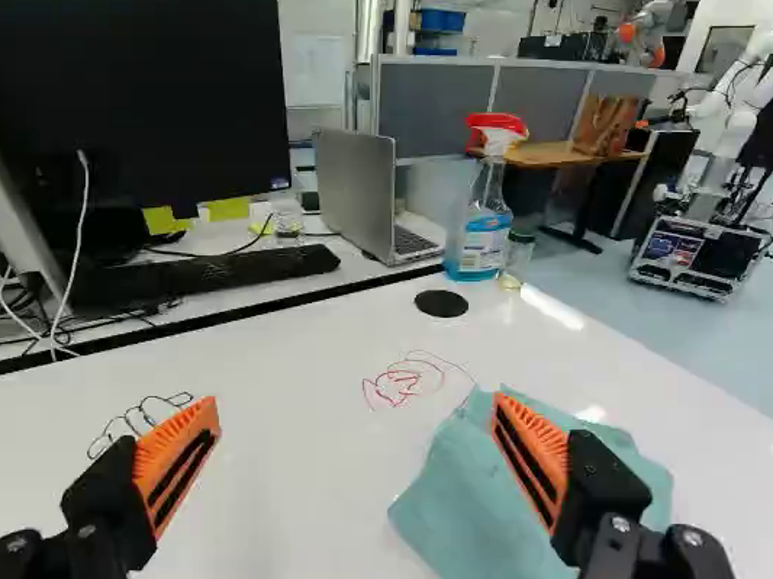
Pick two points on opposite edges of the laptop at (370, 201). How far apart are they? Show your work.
Real size ≈ 31.2 cm
Endpoints: (330, 129), (403, 261)
Size in the image = sqrt((403 - 330)^2 + (261 - 129)^2) = 151 px
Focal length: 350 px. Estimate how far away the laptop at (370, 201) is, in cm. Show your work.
Distance = focal length * real size / size in the image = 350 * 31.2 / 151 = 72.3 cm
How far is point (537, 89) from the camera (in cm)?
229.1
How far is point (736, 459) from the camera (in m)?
0.340
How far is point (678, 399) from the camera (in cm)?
40.9
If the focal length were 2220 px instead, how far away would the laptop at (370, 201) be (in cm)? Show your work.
Distance = focal length * real size / size in the image = 2220 * 31.2 / 151 = 458.7 cm
